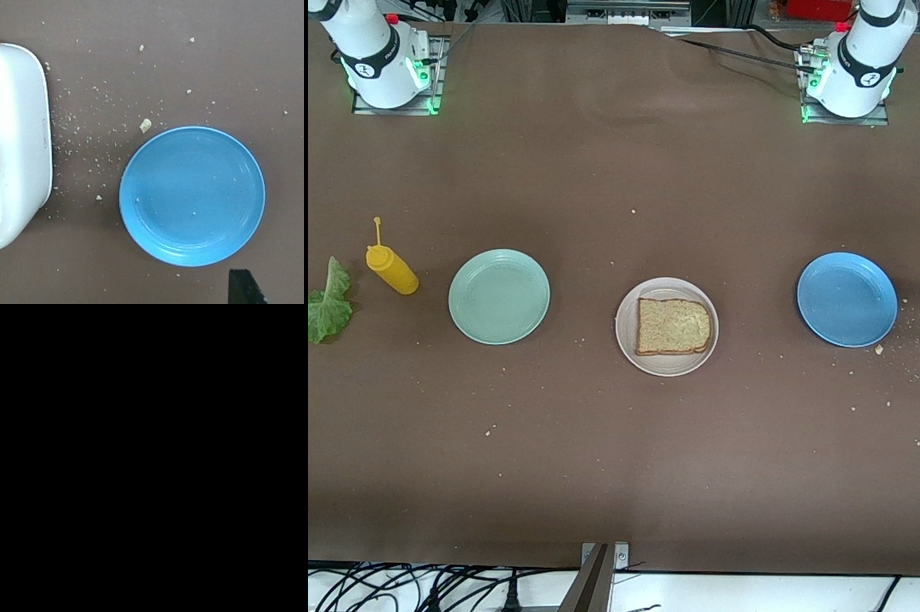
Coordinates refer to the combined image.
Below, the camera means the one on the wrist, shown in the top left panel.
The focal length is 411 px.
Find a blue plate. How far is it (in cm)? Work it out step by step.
Pixel: (191, 195)
Edge pixels: (118, 196), (265, 196)
Apparent size = 265 - 118 = 147 px
Physical size ≈ 20.0 cm
Depth = focal length · physical size / apparent size = 411 · 20.0 / 147 = 55.9 cm
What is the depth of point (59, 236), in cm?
58.9
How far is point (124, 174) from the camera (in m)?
0.548
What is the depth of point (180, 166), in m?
0.566
